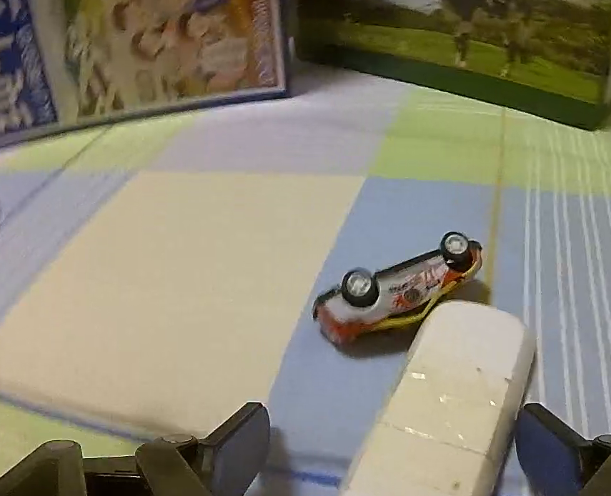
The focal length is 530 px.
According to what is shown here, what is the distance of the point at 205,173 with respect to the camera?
1.008 ft

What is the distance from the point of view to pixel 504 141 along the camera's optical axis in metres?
0.301

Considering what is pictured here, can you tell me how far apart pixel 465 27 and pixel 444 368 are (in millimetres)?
275

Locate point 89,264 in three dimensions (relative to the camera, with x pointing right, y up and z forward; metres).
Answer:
(-0.107, -0.006, 0.249)

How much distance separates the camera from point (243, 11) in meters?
0.348

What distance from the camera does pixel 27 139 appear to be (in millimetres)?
392

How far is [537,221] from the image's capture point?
0.768 ft

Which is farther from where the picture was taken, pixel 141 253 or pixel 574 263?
pixel 141 253

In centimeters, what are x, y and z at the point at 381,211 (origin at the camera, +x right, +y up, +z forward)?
(3.6, 1.7, 25.3)

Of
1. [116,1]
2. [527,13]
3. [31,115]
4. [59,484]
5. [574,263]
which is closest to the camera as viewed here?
[59,484]

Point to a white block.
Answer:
[451, 407]

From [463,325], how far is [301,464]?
0.067m

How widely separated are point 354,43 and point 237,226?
225mm

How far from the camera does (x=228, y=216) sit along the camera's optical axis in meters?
0.266

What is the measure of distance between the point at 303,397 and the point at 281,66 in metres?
0.271

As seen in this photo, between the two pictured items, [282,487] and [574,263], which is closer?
[282,487]

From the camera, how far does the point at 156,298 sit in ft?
0.729

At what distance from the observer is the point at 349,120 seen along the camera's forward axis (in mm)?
346
